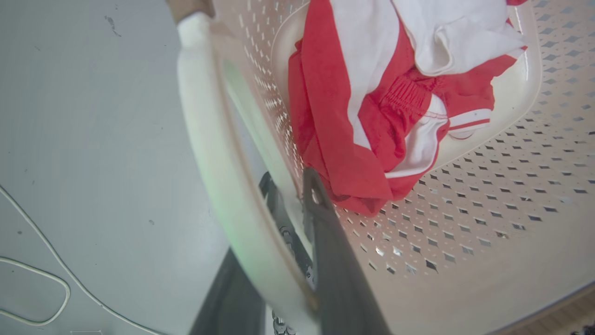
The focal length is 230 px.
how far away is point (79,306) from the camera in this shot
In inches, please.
about 17.9 inches
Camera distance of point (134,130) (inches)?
about 16.1 inches
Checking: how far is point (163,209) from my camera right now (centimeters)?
about 44.9 centimeters
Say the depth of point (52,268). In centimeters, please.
about 42.6 centimeters
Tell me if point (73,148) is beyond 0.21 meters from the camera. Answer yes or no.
yes
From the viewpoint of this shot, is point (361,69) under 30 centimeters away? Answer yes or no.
yes
